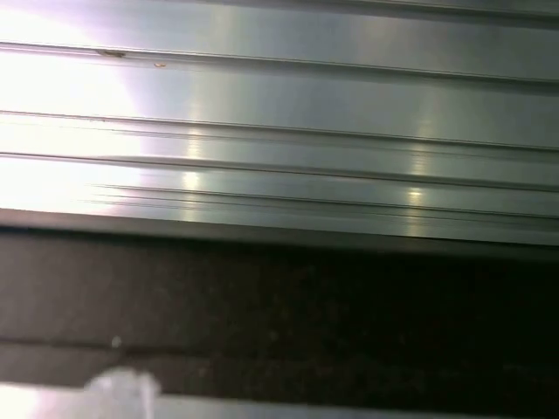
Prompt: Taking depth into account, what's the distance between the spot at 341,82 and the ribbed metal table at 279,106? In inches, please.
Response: Best guess: 1.6 inches.

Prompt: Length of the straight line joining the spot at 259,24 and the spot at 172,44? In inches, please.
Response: approx 2.0 inches

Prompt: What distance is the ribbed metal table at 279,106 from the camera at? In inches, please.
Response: Maybe 8.6 inches.

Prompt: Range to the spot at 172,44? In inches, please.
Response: The camera is 7.7 inches from the spot at 172,44.

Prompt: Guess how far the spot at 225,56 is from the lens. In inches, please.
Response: It's roughly 7.8 inches from the lens.

